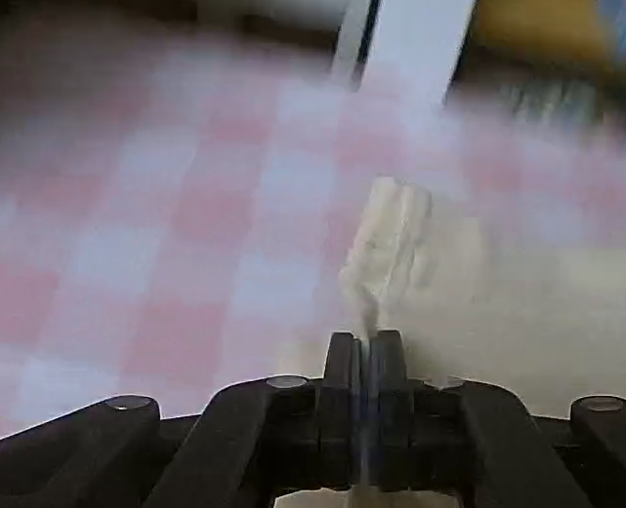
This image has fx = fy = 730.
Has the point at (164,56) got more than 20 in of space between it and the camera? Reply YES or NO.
NO.

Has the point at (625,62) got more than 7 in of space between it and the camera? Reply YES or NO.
YES.

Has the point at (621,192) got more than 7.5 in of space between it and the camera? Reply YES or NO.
YES.

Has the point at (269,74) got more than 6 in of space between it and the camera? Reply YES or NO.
YES.

